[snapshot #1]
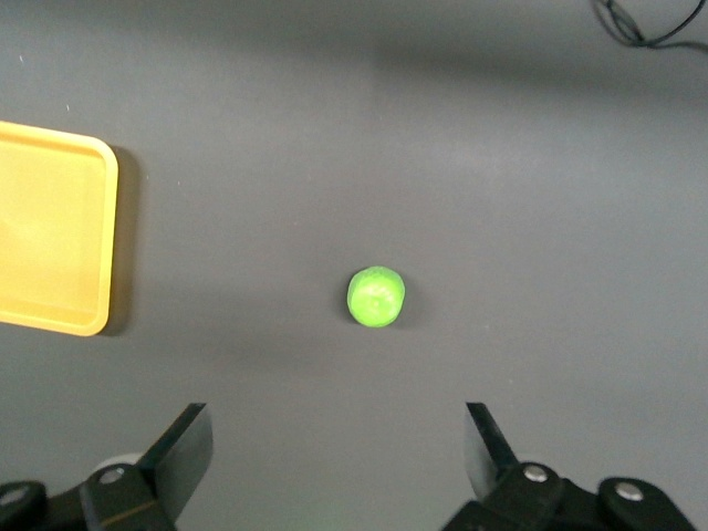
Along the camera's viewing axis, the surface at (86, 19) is 53.9 centimetres out.
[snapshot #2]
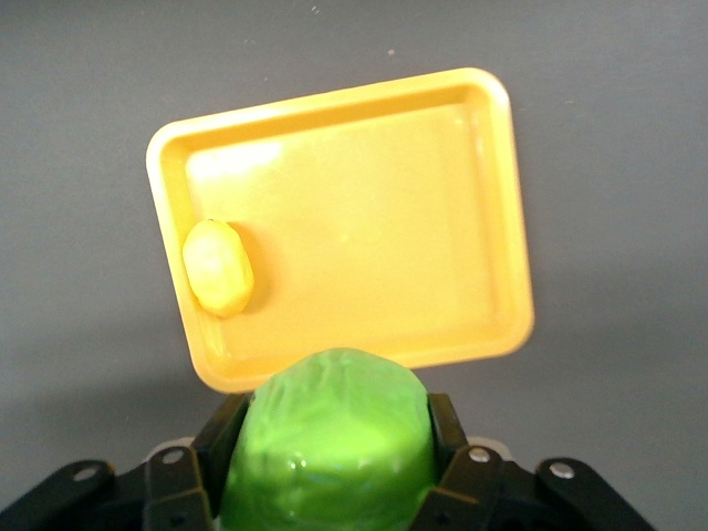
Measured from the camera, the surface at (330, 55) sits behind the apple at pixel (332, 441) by 29.4 centimetres.
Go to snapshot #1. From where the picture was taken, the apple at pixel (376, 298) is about 50.6 centimetres away.
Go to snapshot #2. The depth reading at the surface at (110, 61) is 40.2 centimetres.
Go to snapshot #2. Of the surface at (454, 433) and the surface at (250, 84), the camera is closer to the surface at (454, 433).
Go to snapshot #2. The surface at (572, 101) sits 39.8 centimetres from the camera.
